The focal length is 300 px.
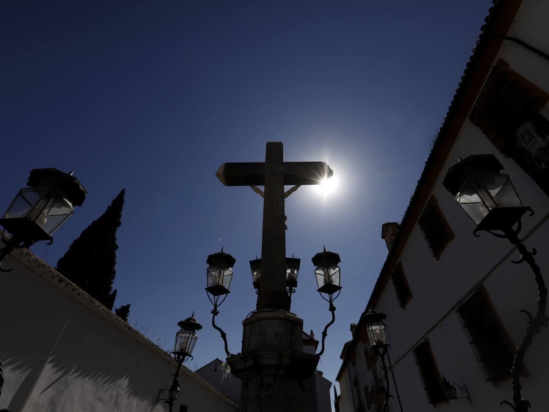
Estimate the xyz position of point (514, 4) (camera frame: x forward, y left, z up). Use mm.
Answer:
(5034, -4113, 3448)

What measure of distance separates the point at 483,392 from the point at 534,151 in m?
4.97

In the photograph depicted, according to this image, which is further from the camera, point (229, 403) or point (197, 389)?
point (229, 403)

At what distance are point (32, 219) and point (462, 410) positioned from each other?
8944mm

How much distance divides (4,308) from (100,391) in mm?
3662

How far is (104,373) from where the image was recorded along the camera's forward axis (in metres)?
7.86

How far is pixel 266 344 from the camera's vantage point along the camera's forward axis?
2.37 meters

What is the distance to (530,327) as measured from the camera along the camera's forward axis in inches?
81.0

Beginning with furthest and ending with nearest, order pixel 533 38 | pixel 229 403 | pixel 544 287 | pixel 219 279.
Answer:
pixel 229 403 → pixel 533 38 → pixel 219 279 → pixel 544 287

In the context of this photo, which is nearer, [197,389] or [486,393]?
[486,393]

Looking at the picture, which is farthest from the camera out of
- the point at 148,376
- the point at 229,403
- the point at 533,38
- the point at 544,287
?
the point at 229,403

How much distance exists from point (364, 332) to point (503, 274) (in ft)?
38.3

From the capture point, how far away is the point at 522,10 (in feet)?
16.3

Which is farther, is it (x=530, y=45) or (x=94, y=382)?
(x=94, y=382)

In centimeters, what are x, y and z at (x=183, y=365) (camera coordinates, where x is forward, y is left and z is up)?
(1187, 356, -631)

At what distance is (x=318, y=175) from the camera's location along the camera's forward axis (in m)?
4.05

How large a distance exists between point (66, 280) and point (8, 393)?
2103 millimetres

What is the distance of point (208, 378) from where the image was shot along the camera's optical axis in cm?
2661

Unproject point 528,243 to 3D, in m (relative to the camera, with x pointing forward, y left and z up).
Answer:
(4.83, -4.19, -0.62)

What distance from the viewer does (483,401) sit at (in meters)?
6.06

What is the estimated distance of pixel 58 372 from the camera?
6415 millimetres

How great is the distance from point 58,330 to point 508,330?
29.4ft

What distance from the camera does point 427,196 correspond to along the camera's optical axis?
28.1 feet
